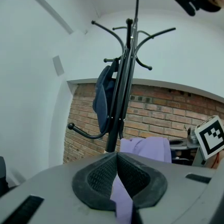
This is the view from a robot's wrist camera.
[request] What's the z-distance of the dark garment at (103,98) from the camera?
(A) 7 cm (B) 13 cm (C) 4 cm (D) 22 cm
[reply] D
[request] Which is more close to camera, the spot at pixel (179,84) or the spot at pixel (80,96)?
(A) the spot at pixel (80,96) (B) the spot at pixel (179,84)
[reply] B
[request] Let me know the depth of the spot at pixel (144,136).
(A) 261 cm (B) 57 cm (C) 560 cm (D) 122 cm
[reply] B
[request] Give the depth of the spot at pixel (132,64) relative to the camera.
(A) 25 cm (B) 42 cm
[reply] A
[request] Q: distance between the spot at pixel (179,84) and the dark garment at (103,98)?
(A) 80 cm (B) 56 cm
[reply] B
[request] What's the camera's distance to the spot at pixel (146,70)?
(A) 52 cm (B) 80 cm (C) 21 cm (D) 33 cm
[reply] A
[request] Need the farther of the spot at pixel (177,80) and the spot at pixel (85,58) from the camera.
(A) the spot at pixel (177,80) (B) the spot at pixel (85,58)
[reply] B
